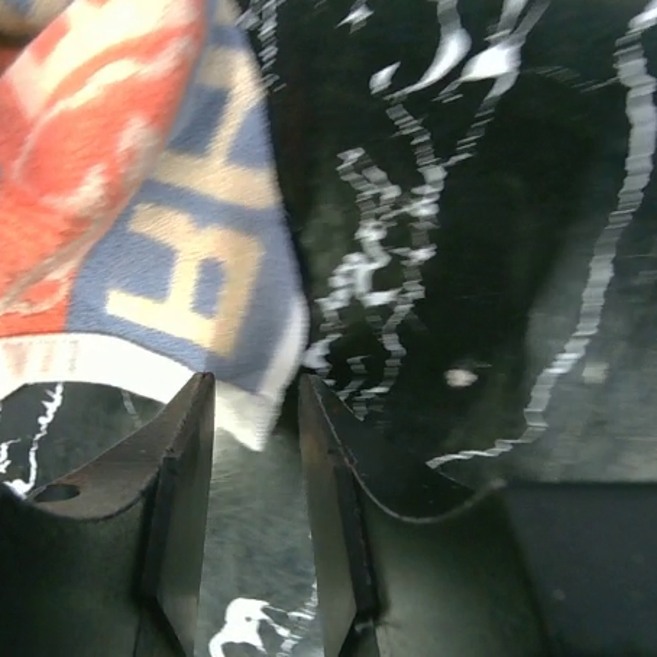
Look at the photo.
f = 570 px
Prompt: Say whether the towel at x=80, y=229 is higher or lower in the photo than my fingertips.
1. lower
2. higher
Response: 2

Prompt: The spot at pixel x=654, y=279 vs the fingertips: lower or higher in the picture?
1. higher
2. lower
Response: 1

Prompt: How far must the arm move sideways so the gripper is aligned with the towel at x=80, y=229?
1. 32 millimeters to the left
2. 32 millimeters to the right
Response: 1

